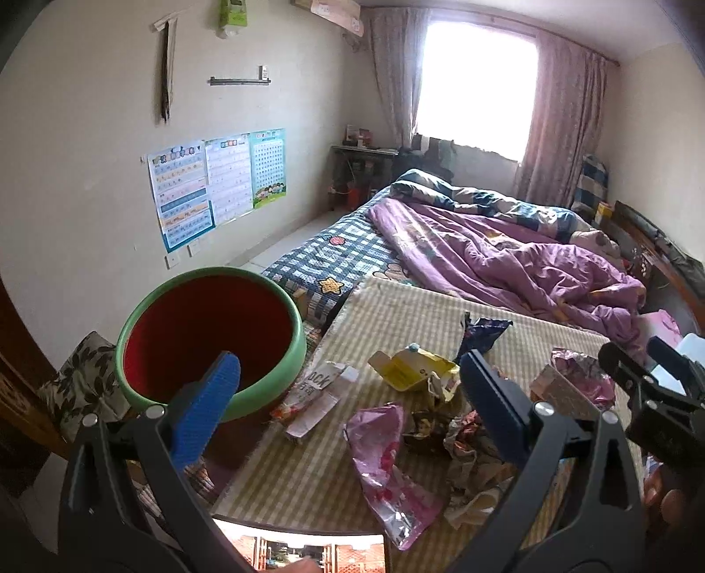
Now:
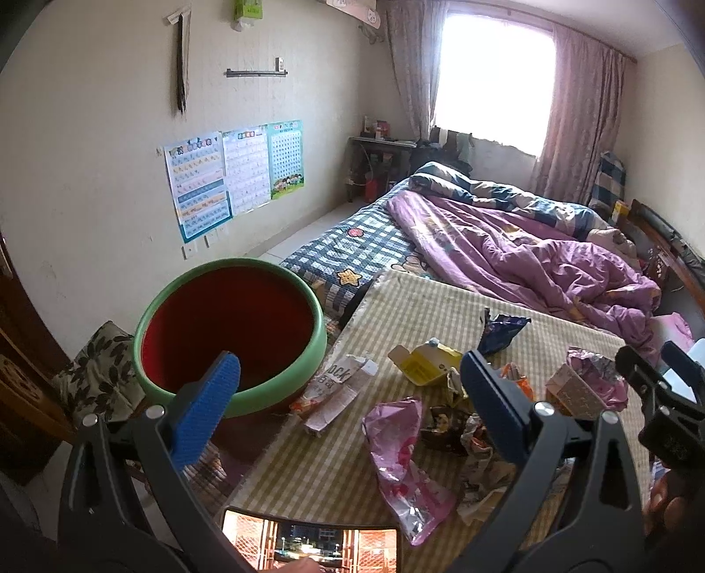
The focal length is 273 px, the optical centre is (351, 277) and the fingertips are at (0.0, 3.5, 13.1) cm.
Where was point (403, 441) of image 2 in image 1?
[385, 446]
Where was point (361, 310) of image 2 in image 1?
[341, 317]
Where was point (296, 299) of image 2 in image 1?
[276, 307]
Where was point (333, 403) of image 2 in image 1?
[314, 410]
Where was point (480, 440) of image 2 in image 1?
[463, 444]
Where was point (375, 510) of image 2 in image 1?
[361, 515]
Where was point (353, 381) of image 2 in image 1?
[333, 387]
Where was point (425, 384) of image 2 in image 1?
[406, 389]
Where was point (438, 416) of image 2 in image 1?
[420, 421]
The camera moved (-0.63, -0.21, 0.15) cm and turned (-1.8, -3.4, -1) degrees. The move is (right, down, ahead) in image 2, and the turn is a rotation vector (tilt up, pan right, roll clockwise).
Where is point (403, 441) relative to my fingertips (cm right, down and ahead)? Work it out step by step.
In image 1: (385, 446)
Lens distortion: too large to triangulate
Estimated depth ≈ 21.1 cm
Right of the camera ≈ 4.7 cm
Down from the camera ≈ 14.9 cm
Offset = (right, down, depth) − fingertips = (4.7, 14.9, 21.1) − (0.0, 3.5, 13.1) = (4.7, 11.4, 8.0) cm
If I closed now, would that point be between the fingertips? no
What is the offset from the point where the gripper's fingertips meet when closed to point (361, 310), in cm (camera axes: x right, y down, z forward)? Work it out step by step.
In image 1: (341, 317)
Lens distortion: small
With the camera's turn undone = (341, 317) rotated by (1.8, 3.4, 1) degrees = (357, 308)
Disparity in x = 357 − 361 = -4 px, too small to triangulate
Estimated depth ≈ 39.1 cm
Right of the camera = (x − centre x) × depth / focal length = (361 − 351) × 39.1 / 273 = 1.4 cm
Down from the camera = (y − centre y) × depth / focal length = (310 − 277) × 39.1 / 273 = 4.7 cm
Offset = (right, down, depth) − fingertips = (1.4, 4.7, 39.1) − (0.0, 3.5, 13.1) = (1.4, 1.2, 26.0) cm
If I closed now, would that point be between the fingertips? no
